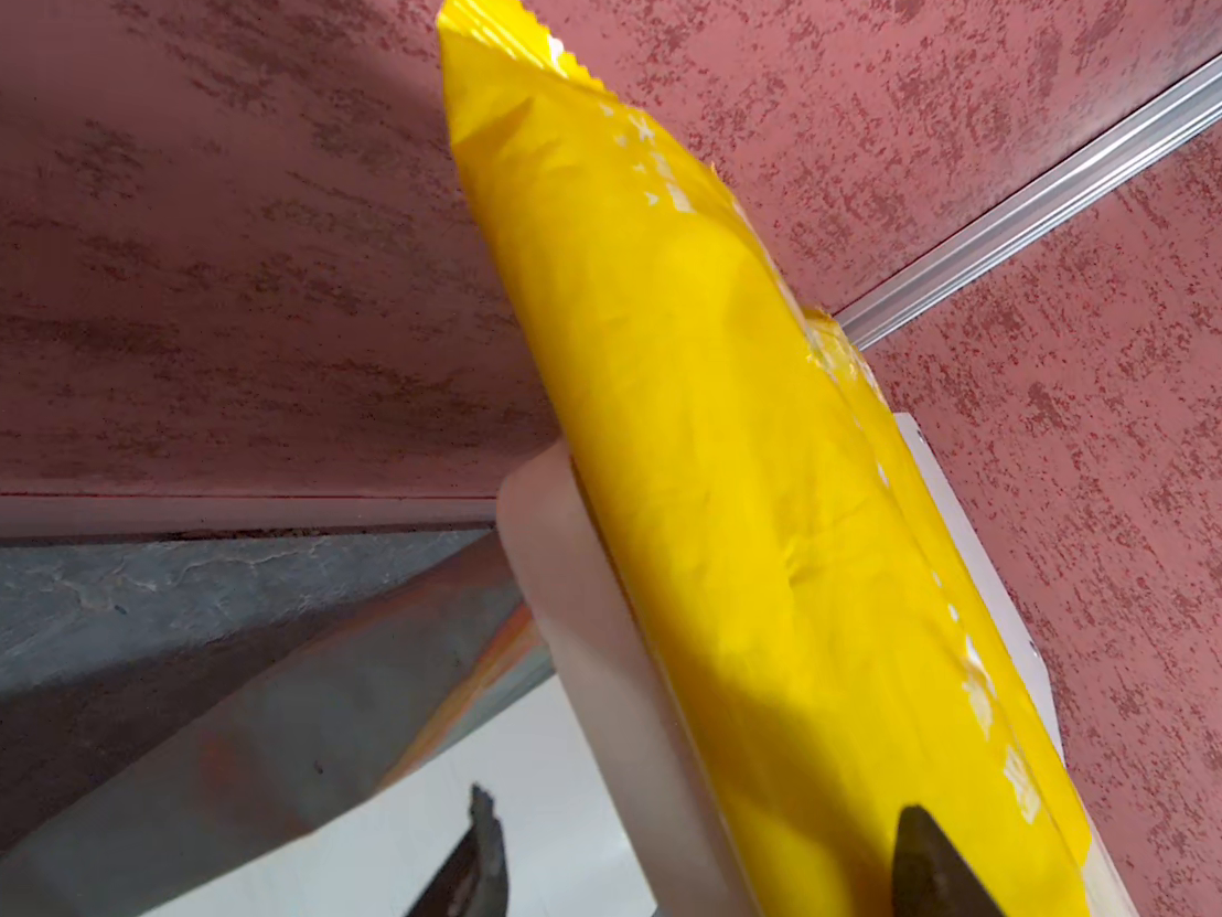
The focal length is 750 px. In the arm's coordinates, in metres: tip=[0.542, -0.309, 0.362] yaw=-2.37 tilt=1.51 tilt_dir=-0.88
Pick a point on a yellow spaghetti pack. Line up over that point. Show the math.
Yellow spaghetti pack: at (822, 638)
Going straight down, the gripper lands at: (694, 860)
Gap right in the picture ≈ -0.004 m
Gap up in the picture ≈ 0.018 m
Picture right, in the arm's axes = (cos(yaw), sin(yaw)) = (cos(-2.37), sin(-2.37)) = (-0.717, -0.697)
Picture up, in the arm's axes = (-sin(yaw), cos(yaw)) = (0.697, -0.717)
Move = gap right · picture right + gap up · picture up = -0.004 · (-0.717, -0.697) + 0.018 · (0.697, -0.717) = (0.015, -0.010) m
New position = tip + move = (0.542, -0.309) + (0.015, -0.010) = (0.557, -0.319) m
Length of the move = √(0.015² + (-0.010)²) = 0.018 m
Lined up before the move (within 0.02 m)? 0.018 < 0.02, so yes
